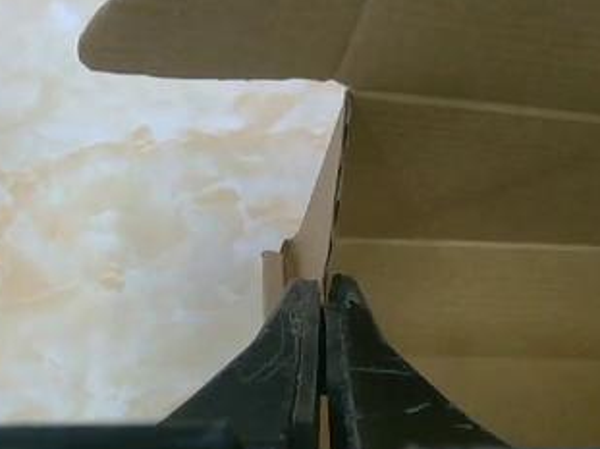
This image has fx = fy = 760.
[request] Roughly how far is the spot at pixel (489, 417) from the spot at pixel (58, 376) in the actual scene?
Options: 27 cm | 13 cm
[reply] 13 cm
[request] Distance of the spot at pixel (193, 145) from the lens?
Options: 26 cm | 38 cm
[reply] 26 cm
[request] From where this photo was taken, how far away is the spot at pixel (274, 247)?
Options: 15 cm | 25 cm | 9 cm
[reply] 25 cm
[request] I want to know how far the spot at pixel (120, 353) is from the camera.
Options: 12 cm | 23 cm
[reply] 23 cm
